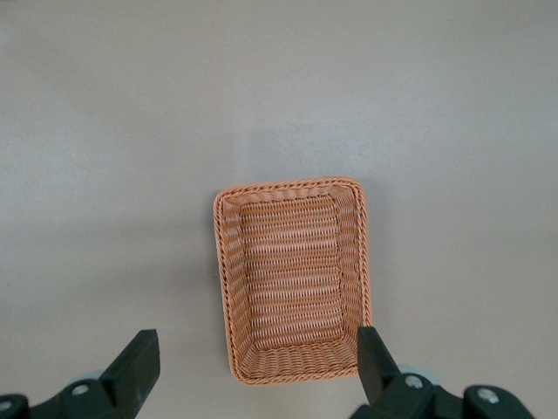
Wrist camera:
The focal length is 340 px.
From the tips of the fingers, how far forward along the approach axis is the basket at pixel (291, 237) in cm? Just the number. 43.1
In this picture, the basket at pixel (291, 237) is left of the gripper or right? right
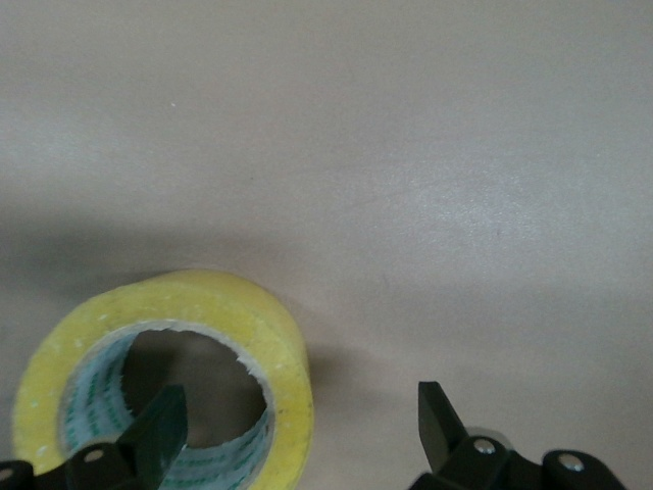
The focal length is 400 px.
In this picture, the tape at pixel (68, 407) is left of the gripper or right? left
